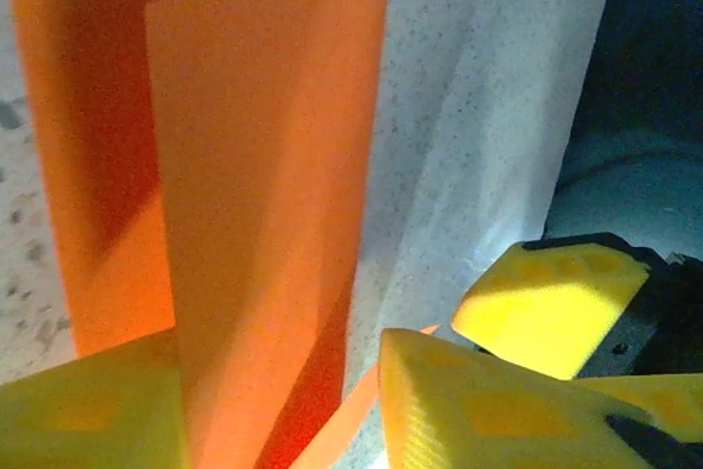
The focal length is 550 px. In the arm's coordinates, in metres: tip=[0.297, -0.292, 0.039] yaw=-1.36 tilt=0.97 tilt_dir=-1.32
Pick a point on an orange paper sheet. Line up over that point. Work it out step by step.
Orange paper sheet: at (248, 251)
Going straight down, the gripper lands at: (173, 294)
Offset right in the picture ≈ 0.003 m
Offset up in the picture ≈ 0.015 m
Picture right, in the arm's axes = (cos(yaw), sin(yaw)) = (cos(-1.36), sin(-1.36)) = (0.209, -0.978)
Picture up, in the arm's axes = (-sin(yaw), cos(yaw)) = (0.978, 0.209)
Move = offset right × picture right + offset up × picture up = 0.003 × (0.209, -0.978) + 0.015 × (0.978, 0.209) = (0.015, 0.000) m
New position = tip + move = (0.297, -0.292) + (0.015, 0.000) = (0.312, -0.292) m
Distance to move = √(0.015² + 0.000²) = 0.015 m
Lined up before the move (within 0.02 m)? 0.015 < 0.02, so yes
